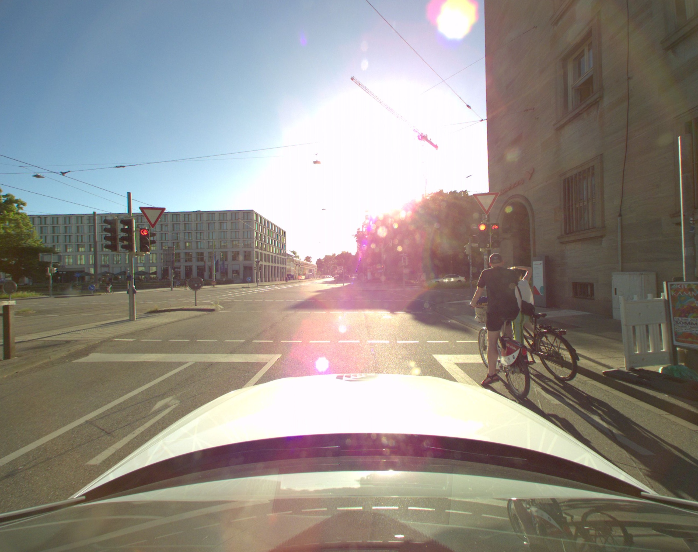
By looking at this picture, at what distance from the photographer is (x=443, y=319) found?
945cm

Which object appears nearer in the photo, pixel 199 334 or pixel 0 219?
pixel 199 334

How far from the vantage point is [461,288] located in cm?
2371

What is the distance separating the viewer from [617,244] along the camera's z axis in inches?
290

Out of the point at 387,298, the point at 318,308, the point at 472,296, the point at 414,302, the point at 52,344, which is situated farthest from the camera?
the point at 387,298

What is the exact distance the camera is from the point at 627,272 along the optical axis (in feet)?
22.5

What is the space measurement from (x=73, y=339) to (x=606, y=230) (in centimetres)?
1483

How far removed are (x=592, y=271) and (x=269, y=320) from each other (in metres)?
10.8

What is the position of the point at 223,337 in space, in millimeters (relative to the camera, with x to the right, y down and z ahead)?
(-3310, 1588, 6643)

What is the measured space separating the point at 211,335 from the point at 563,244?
38.9 ft

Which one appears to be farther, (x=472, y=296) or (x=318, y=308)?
(x=318, y=308)

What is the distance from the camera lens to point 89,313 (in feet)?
39.5

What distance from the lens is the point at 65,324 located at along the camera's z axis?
9313 mm

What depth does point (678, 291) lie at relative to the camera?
3.55m

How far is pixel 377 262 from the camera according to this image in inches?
1800

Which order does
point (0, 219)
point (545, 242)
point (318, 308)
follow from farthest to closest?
point (0, 219)
point (318, 308)
point (545, 242)

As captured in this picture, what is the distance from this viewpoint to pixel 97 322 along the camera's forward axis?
361 inches

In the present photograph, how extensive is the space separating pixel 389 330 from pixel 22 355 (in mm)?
7672

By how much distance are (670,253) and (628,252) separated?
3.06ft

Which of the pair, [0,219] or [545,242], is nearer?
[545,242]

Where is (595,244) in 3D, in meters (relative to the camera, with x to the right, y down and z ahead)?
(7.51, -0.91, 8.11)

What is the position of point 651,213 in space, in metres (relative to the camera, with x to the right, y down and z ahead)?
(7.49, -1.52, 6.57)

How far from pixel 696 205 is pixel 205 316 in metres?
14.5
